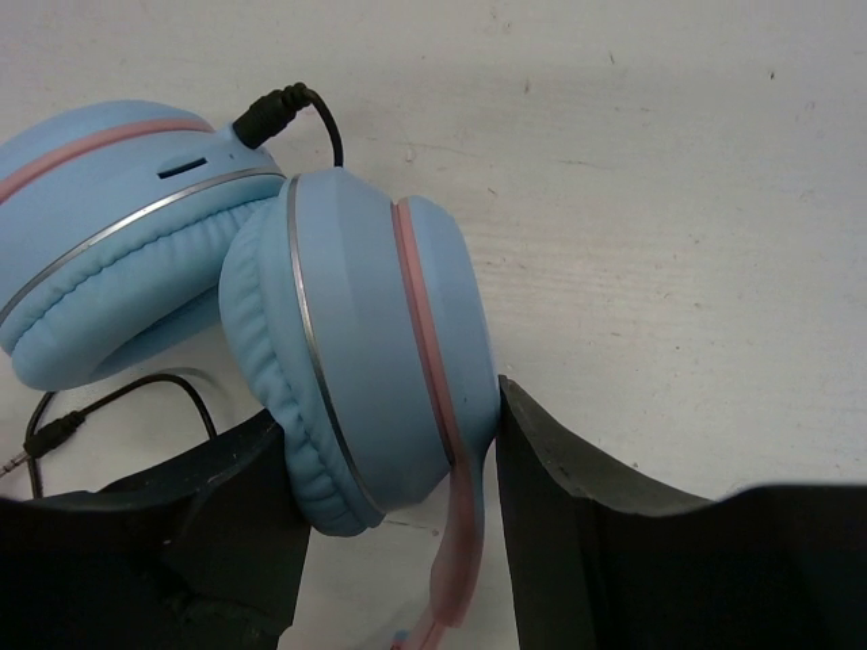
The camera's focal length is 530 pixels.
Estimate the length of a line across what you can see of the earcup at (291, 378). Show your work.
Real span ≈ 7.0 cm
Endpoints: (247, 223), (335, 534)
Span in pixels = √((335 - 247)² + (534 - 223)²) = 323 px
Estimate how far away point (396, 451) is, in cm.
10.7
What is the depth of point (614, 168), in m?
0.182
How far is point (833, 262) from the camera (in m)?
0.176
